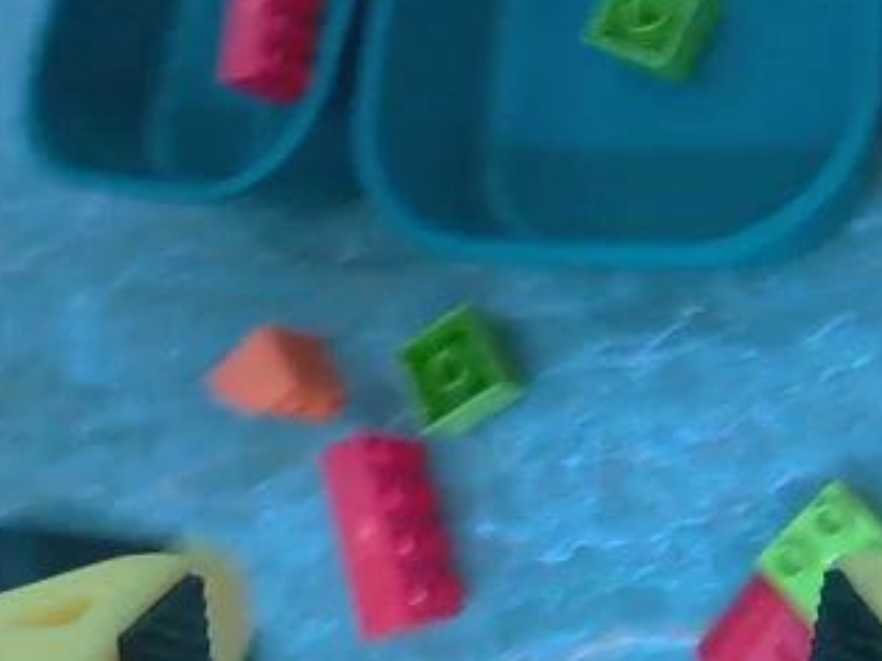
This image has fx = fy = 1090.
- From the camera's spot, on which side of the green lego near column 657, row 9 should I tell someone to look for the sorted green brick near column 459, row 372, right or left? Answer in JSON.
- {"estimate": "left"}
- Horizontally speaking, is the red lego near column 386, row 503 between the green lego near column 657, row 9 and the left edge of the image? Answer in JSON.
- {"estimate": "yes"}
